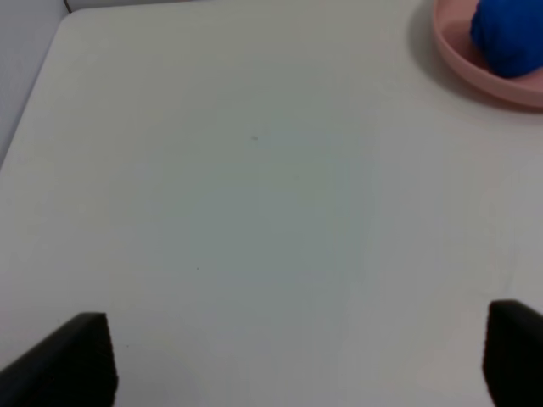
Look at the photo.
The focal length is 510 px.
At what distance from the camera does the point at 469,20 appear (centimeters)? Depth: 51.8 centimeters.
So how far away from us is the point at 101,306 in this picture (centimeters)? About 36.2 centimeters.
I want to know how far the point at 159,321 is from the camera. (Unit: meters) Estimated at 0.351 meters.
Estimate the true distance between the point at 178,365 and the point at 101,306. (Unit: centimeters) About 7.4 centimeters.
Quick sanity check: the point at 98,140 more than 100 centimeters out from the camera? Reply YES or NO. NO
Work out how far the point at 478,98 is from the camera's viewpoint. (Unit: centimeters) The depth is 46.1 centimeters.
